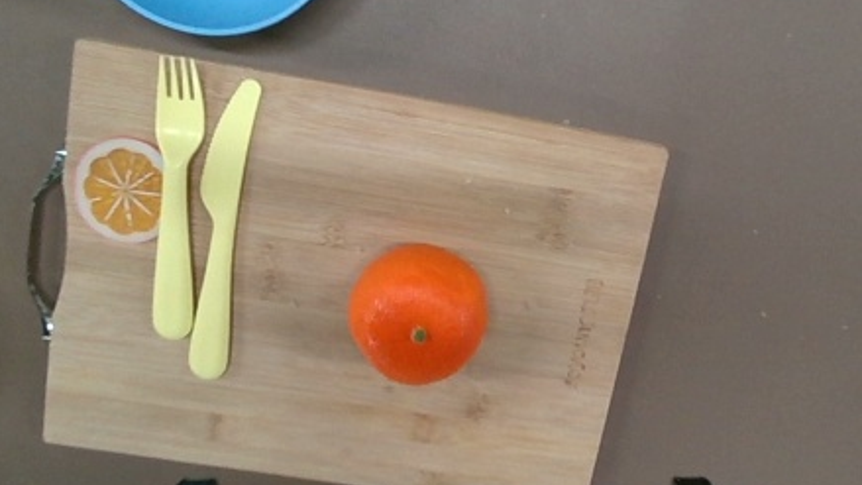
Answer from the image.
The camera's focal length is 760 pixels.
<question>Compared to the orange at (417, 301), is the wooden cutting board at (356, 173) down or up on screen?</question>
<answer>up</answer>
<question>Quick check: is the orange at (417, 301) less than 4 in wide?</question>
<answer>yes</answer>
